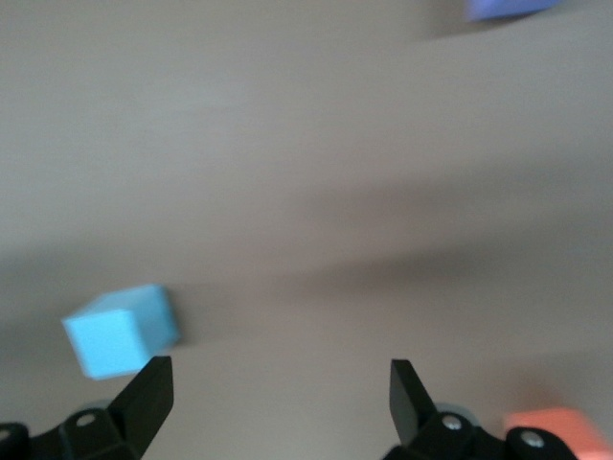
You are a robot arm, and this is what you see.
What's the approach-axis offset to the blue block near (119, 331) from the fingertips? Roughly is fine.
Around 6 inches to go.
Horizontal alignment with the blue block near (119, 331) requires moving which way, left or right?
Left, as far as I can tell.
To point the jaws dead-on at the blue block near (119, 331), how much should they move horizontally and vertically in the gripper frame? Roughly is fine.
Move 6 inches to the left and 2 inches down.
